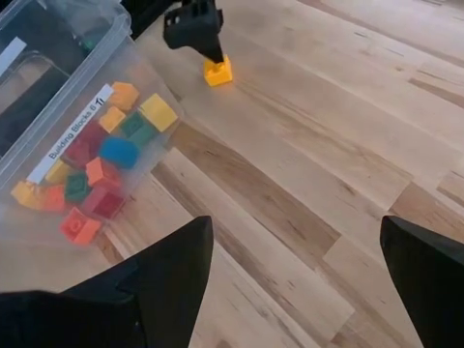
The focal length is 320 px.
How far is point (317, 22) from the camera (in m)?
0.416
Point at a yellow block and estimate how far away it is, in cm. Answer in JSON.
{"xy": [159, 112], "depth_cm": 37.2}
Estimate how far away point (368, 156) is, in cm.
32.4
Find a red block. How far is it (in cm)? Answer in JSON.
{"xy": [102, 203], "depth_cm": 35.7}
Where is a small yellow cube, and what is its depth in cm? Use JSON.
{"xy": [57, 174], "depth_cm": 29.0}
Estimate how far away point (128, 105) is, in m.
0.327
